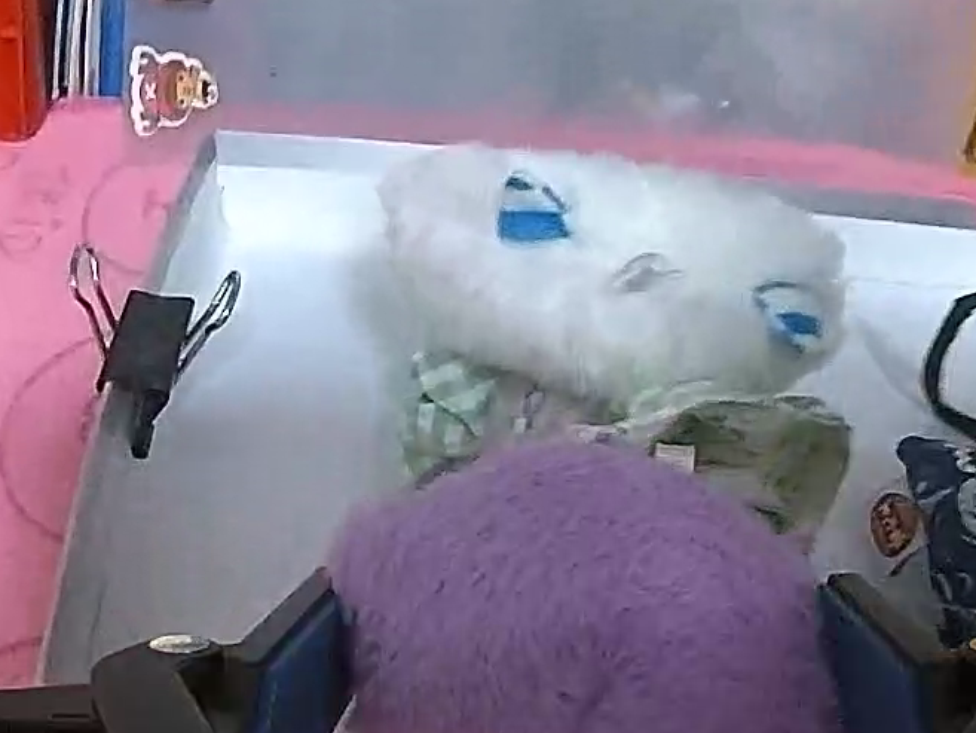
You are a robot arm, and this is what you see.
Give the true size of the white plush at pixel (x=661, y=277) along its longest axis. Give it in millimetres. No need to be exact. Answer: approx. 86 millimeters
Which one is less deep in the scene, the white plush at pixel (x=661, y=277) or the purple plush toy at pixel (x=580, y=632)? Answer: the purple plush toy
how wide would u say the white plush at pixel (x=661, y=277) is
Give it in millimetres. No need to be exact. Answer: approx. 42 millimeters
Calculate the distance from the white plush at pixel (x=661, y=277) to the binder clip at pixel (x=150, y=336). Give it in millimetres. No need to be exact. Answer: approx. 113 millimeters
